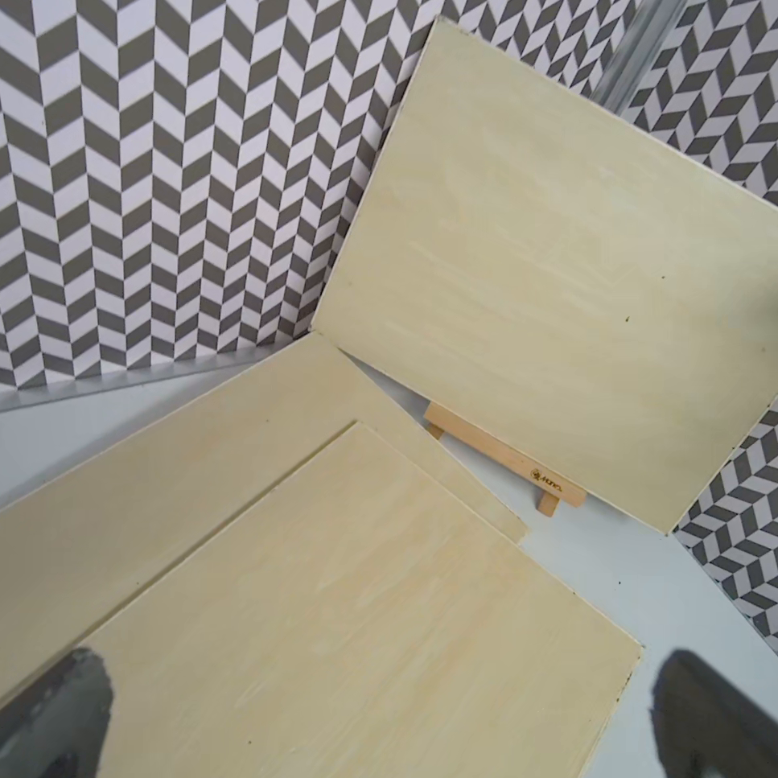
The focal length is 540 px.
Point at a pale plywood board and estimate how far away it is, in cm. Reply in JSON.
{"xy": [569, 283], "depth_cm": 54.5}
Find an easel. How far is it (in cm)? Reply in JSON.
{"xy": [557, 488], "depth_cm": 61.2}
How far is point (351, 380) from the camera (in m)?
0.588
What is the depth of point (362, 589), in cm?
43.6
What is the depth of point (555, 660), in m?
0.435
